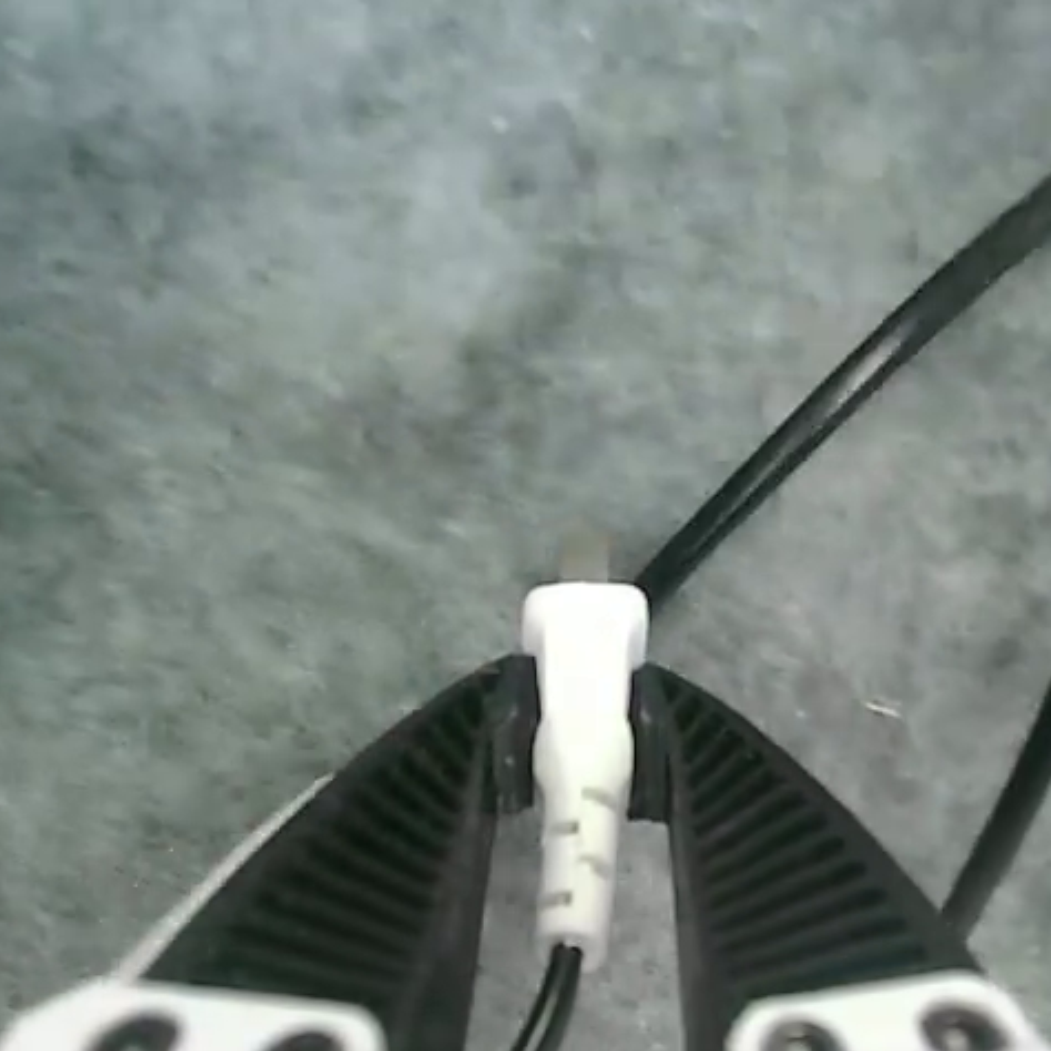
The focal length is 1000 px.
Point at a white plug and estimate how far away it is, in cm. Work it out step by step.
Position in the image: (582, 630)
Edges: (586, 584), (586, 970)
Size in pixels = 970 - 584 = 386 px
Actual size: about 4.6 cm
Depth = focal length * actual size / size in pixels = 1000 * 4.6 / 386 = 11.9 cm
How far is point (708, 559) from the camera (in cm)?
13.5
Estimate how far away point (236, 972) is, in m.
0.078
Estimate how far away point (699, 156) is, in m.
0.116
